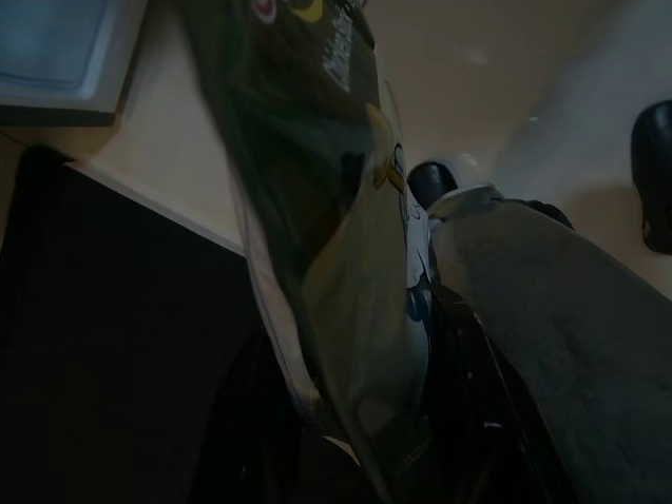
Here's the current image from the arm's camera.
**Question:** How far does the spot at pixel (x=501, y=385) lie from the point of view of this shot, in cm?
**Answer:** Estimated at 7 cm.

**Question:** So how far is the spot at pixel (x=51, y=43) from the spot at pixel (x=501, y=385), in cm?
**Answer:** Close to 56 cm.

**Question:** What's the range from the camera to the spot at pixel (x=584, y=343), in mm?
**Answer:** Its depth is about 106 mm.

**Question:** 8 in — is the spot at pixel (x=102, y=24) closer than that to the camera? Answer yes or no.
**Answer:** No.

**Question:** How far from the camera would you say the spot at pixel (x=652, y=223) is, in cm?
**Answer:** 55 cm, roughly.

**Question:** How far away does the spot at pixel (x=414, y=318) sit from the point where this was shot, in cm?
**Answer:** About 8 cm.

